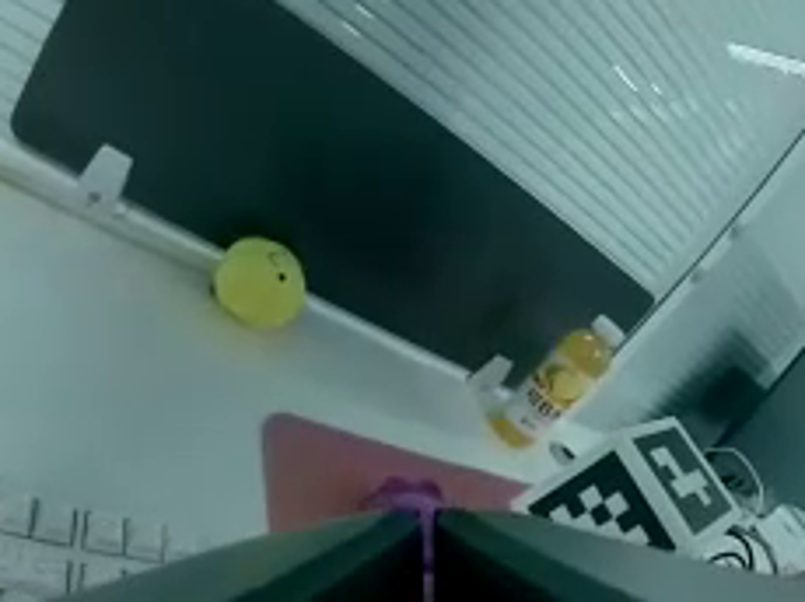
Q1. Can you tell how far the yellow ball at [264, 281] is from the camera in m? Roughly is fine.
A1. Roughly 0.45 meters

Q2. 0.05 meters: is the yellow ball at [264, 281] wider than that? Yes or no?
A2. Yes

